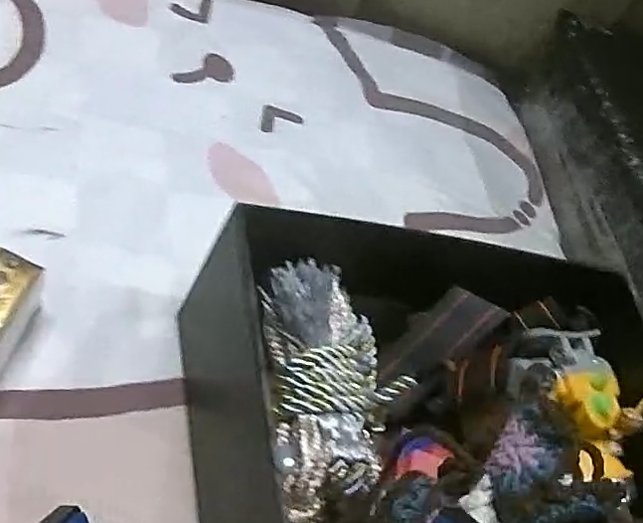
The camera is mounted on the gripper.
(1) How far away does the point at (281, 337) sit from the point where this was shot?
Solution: 28.2 centimetres.
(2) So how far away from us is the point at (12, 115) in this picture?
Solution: 33.0 centimetres.
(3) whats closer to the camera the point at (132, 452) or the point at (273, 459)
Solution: The point at (273, 459).
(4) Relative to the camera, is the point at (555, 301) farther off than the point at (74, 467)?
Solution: Yes.
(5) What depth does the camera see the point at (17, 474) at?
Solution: 23.8 centimetres.
